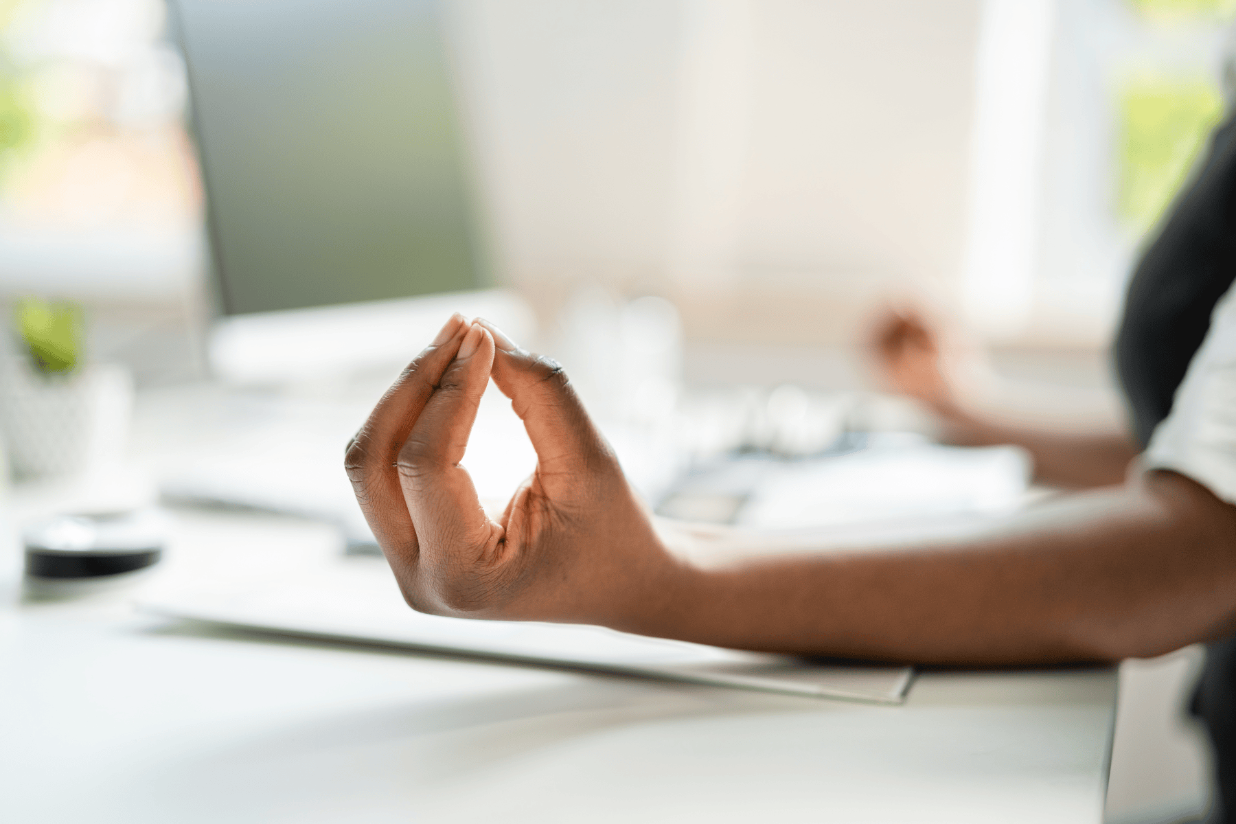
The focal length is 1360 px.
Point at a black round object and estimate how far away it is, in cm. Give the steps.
Position in the image: (93, 545)
Endpoints: (26, 553), (162, 536)
Size in pixels = sqrt((162 - 26)^2 + (553 - 536)^2) = 137 px
Actual size: about 6.5 cm
Depth = focal length * actual size / size in pixels = 1360 * 6.5 / 137 = 64.5 cm
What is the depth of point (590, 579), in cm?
50.5
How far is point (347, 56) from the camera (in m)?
0.891
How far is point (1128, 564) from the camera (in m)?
0.543
